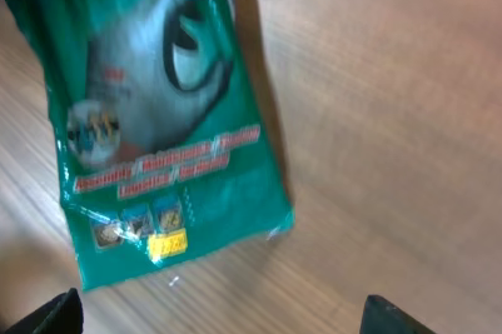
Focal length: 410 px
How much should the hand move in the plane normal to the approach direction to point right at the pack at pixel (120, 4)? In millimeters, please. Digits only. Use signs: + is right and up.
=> (-58, 59)
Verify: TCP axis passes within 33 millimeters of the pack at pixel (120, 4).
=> no
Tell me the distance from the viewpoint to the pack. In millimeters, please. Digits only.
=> 230
